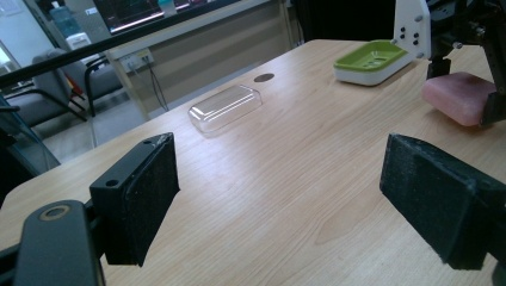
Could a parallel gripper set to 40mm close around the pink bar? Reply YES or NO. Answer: NO
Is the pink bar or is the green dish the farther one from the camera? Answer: green dish
